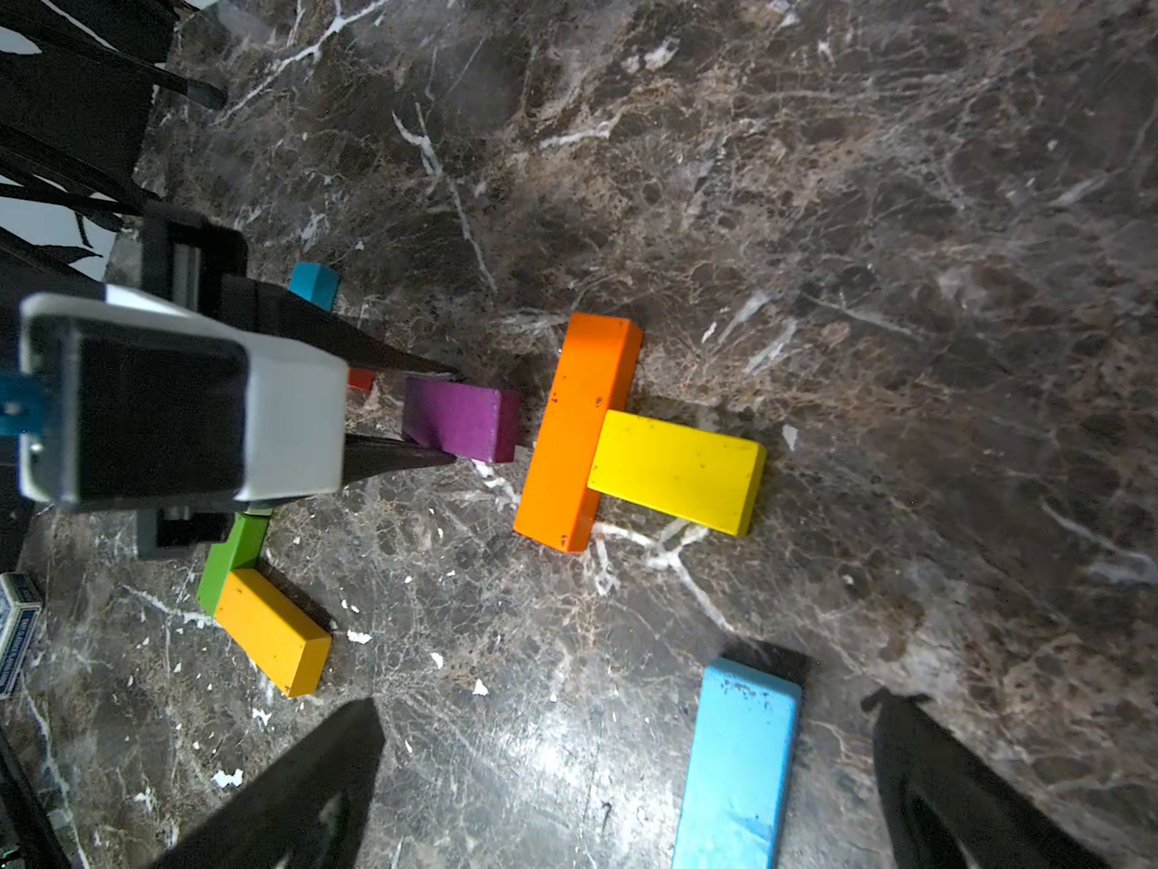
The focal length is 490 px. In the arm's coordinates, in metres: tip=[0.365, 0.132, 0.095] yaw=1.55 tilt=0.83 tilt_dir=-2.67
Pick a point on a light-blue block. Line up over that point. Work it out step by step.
Light-blue block: pixel (750, 704)
Spot straight below the gripper: (718, 669)
Gap right in the picture ≈ 0.010 m
Gap up in the picture ≈ -0.009 m
Picture right, in the arm's axes = (cos(yaw), sin(yaw)) = (cos(1.55), sin(1.55)) = (0.021, 1.000)
Picture up, in the arm's axes = (-sin(yaw), cos(yaw)) = (-1.000, 0.021)
Move = gap right × picture right + gap up × picture up = 0.010 × (0.021, 1.000) + (-0.009) × (-1.000, 0.021) = (0.009, 0.010) m
Goal = tip + move = (0.365, 0.132) + (0.009, 0.010) = (0.374, 0.142) m
Length of the move = √(0.009² + 0.010²) = 0.013 m
Lined up before the move (within 0.02 m)? 0.013 < 0.02, so yes
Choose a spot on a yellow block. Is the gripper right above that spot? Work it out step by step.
Yellow block: pixel (688, 472)
Spot straight below the gripper: (718, 669)
Gap right in the picture ≈ -0.006 m
Gap up in the picture ≈ 0.060 m
Picture right, in the arm's axes = (cos(yaw), sin(yaw)) = (cos(1.55), sin(1.55)) = (0.021, 1.000)
Picture up, in the arm's axes = (-sin(yaw), cos(yaw)) = (-1.000, 0.021)
Move = gap right × picture right + gap up × picture up = -0.006 × (0.021, 1.000) + 0.060 × (-1.000, 0.021) = (-0.060, -0.005) m
Goal = tip + move = (0.365, 0.132) + (-0.060, -0.005) = (0.305, 0.127) m
Length of the move = √((-0.060)² + (-0.005)²) = 0.060 m
Lined up (within 0.02 m)? 0.060 ≥ 0.02, so no
